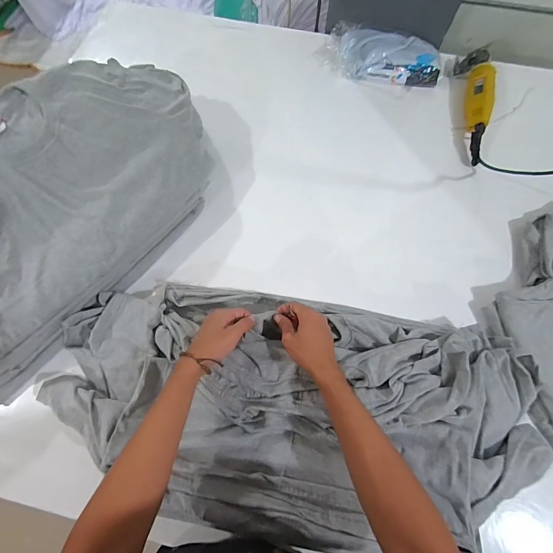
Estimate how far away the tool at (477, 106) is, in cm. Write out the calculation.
Edges: (456, 59), (477, 165)
True size across the line of sight ≈ 27.1 cm
Size in the image = sqrt((477 - 456)^2 + (165 - 59)^2) = 108 px
Focal length ≈ 320 px
Distance from the camera = focal length * true size / size in the image = 320 * 27.1 / 108 = 80.3 cm
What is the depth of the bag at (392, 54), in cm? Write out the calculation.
Edges: (330, 47), (440, 69)
True size across the line of sight ≈ 30.0 cm
Size in the image = sqrt((440 - 330)^2 + (69 - 47)^2) = 112 px
Distance from the camera = focal length * true size / size in the image = 320 * 30.0 / 112 = 85.7 cm
